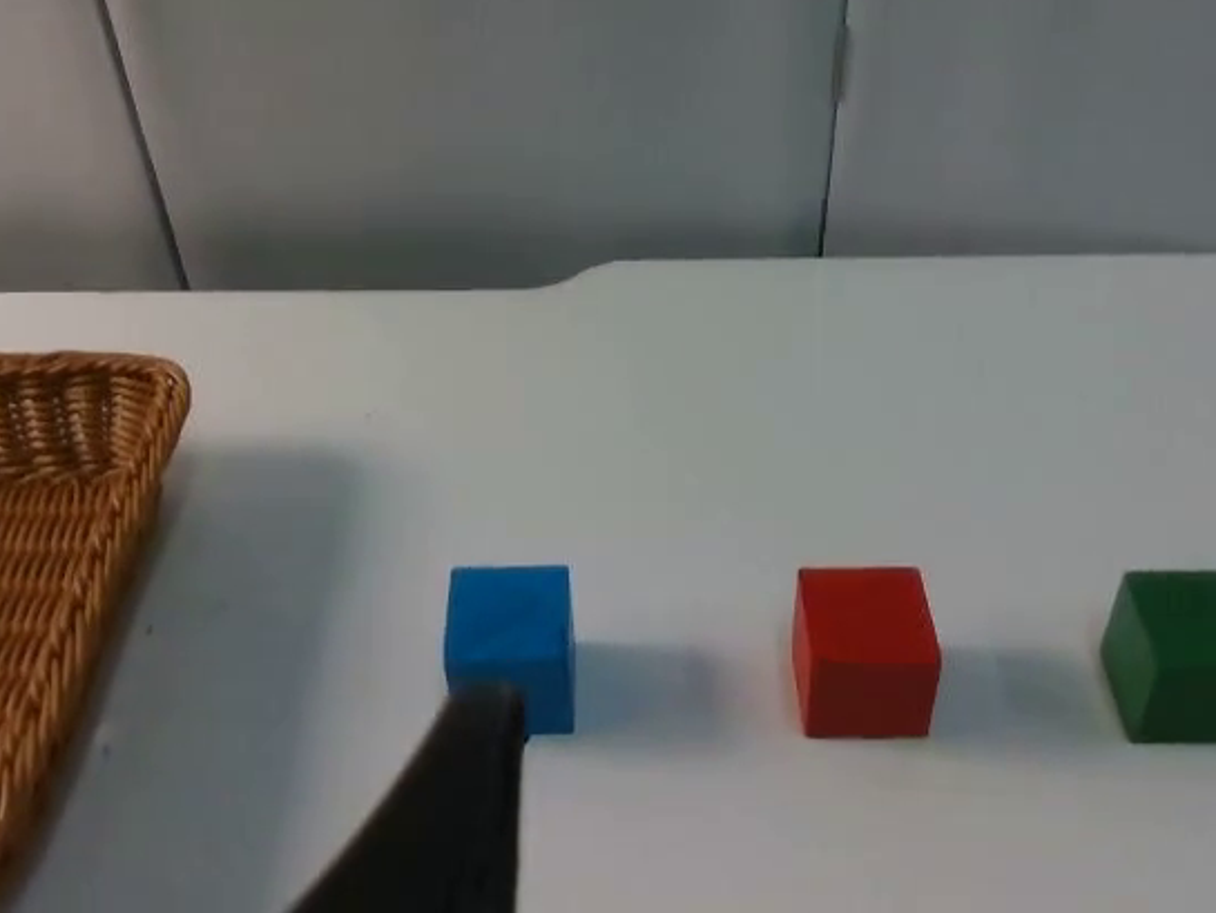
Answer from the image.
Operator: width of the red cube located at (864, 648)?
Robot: Approximately 55 mm.
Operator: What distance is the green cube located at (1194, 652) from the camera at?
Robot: Approximately 495 mm.
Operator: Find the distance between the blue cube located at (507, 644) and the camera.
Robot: Approximately 506 mm.
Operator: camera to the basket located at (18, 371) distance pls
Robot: Approximately 613 mm.
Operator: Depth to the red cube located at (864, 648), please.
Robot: Approximately 499 mm.
